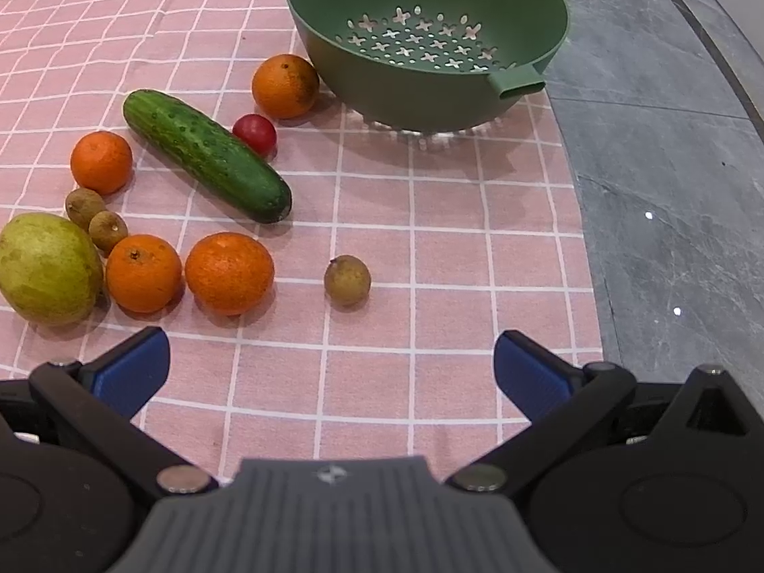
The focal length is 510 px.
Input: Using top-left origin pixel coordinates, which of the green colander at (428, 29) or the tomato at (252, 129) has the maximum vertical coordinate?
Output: The tomato.
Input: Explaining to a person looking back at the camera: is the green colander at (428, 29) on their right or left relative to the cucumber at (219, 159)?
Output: Left.
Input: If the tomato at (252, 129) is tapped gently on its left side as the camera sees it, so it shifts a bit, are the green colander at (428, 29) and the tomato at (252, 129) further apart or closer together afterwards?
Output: Closer together.
